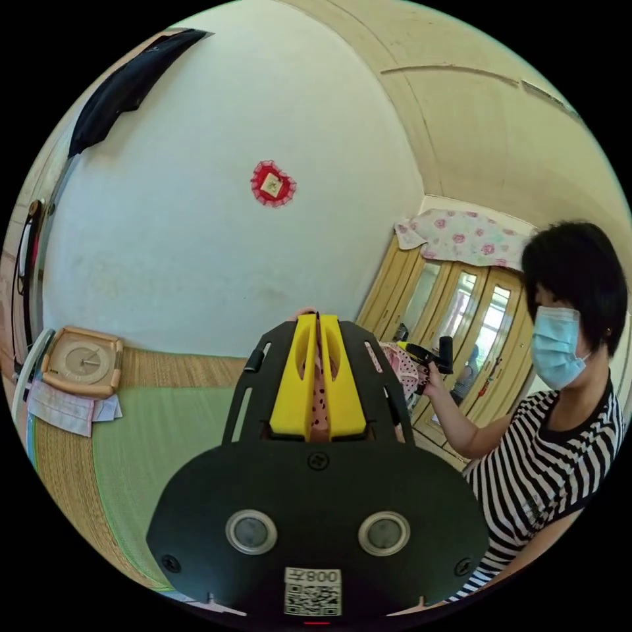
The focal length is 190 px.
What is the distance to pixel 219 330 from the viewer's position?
1260 millimetres

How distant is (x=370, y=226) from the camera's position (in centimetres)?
192.8

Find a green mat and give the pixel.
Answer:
(158, 447)

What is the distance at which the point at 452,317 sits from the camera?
1.899 m

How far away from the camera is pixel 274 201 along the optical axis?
1132 millimetres

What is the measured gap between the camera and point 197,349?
1.186m

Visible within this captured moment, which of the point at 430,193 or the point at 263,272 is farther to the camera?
the point at 430,193

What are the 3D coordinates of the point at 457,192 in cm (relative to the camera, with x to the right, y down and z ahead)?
(229.9, -214.5, 208.4)

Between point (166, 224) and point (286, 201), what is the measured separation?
82.4 centimetres

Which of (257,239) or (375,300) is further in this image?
(375,300)

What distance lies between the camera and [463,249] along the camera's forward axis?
1786mm

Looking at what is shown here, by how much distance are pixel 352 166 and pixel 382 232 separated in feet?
3.133

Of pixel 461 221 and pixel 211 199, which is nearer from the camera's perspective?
pixel 211 199

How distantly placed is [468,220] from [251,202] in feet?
8.522

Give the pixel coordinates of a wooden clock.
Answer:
(82,361)

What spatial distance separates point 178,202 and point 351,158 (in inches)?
60.35

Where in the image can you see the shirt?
[400, 368]

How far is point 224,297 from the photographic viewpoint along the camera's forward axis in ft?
3.888

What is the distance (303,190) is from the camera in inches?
48.30

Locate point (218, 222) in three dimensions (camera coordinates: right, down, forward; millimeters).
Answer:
(-613, -615, 955)
